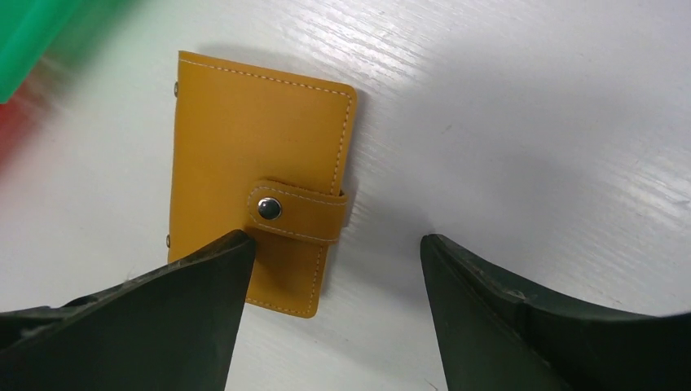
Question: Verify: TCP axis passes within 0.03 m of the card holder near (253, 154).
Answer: no

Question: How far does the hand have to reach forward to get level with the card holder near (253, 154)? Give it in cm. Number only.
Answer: 2.0

